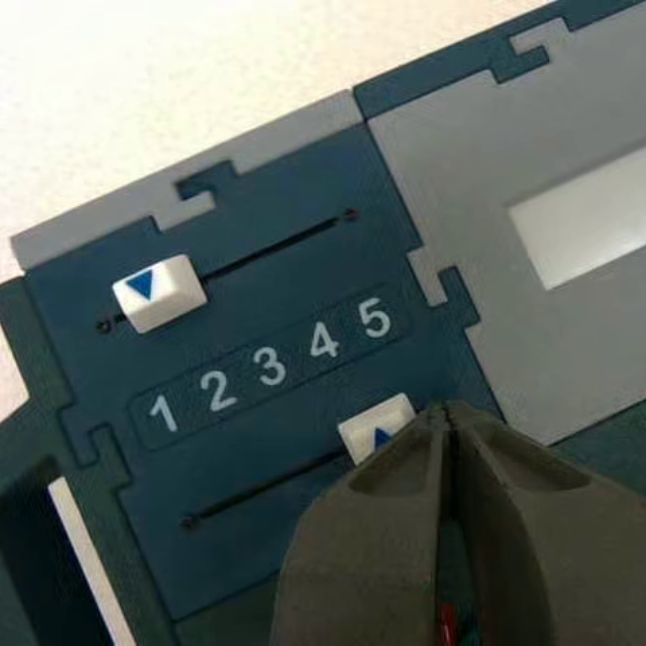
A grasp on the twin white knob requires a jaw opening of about 19 millimetres.
